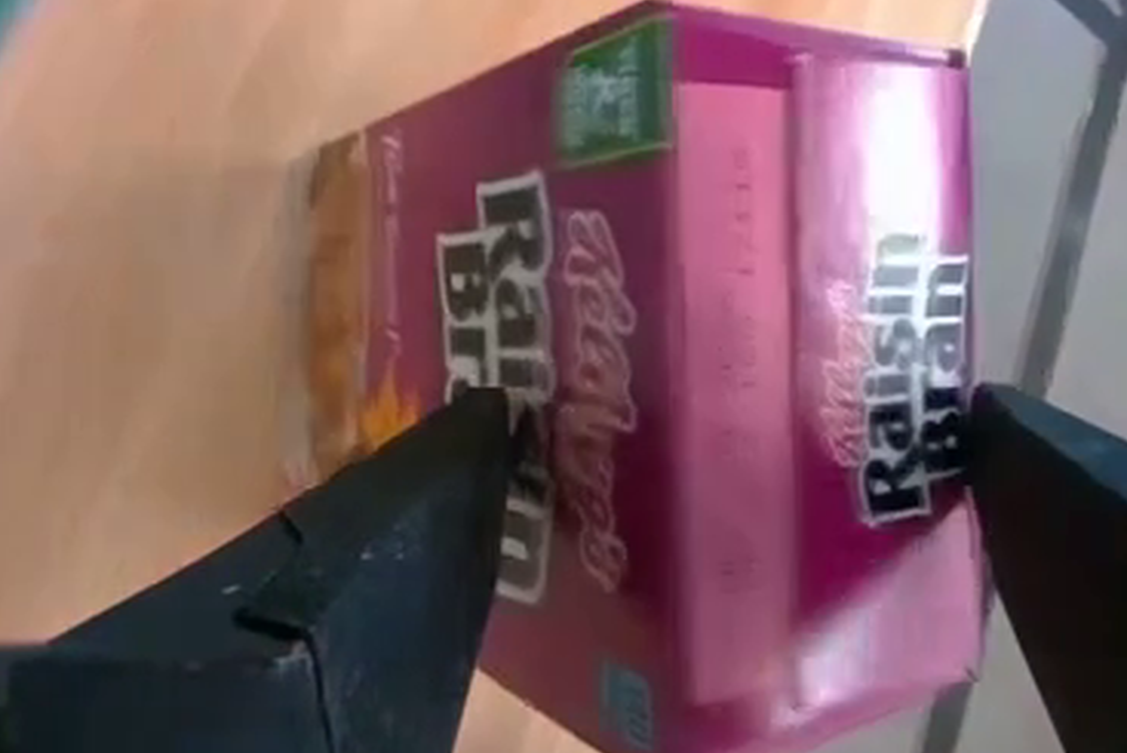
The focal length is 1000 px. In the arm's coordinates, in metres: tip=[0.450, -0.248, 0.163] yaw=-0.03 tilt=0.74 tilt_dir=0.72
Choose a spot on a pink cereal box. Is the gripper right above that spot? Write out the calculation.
Pink cereal box: at (612, 401)
Spot straight below the gripper: (773, 450)
Gap right in the image ≈ -0.021 m
Gap up in the image ≈ 0.005 m
Image right, in the arm's axes = (cos(yaw), sin(yaw)) = (cos(-0.03), sin(-0.03)) = (1.000, -0.030)
Image up, in the arm's axes = (-sin(yaw), cos(yaw)) = (0.030, 1.000)
Move = gap right × image right + gap up × image up = -0.021 × (1.000, -0.030) + 0.005 × (0.030, 1.000) = (-0.021, 0.006) m
Target = tip + move = (0.450, -0.248) + (-0.021, 0.006) = (0.429, -0.242) m
Length of the move = √((-0.021)² + 0.006²) = 0.022 m
Lined up (within 0.02 m)? 0.022 ≥ 0.02, so no
